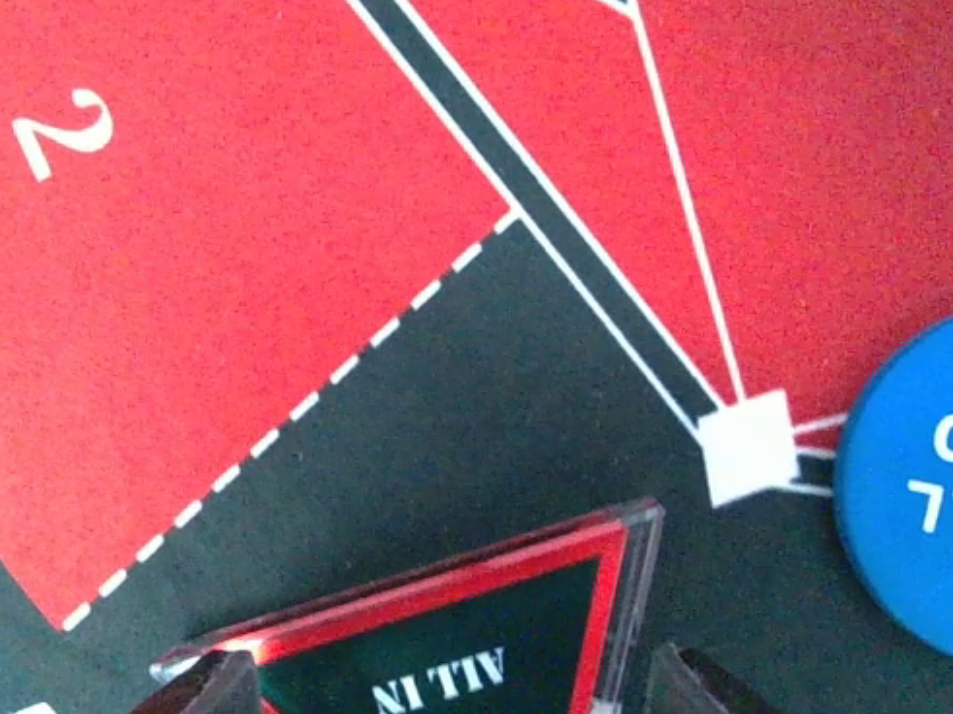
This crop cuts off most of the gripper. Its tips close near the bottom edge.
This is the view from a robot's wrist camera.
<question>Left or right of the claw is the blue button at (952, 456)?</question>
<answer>Right</answer>
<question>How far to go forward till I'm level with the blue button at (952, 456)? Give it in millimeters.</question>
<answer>16mm</answer>
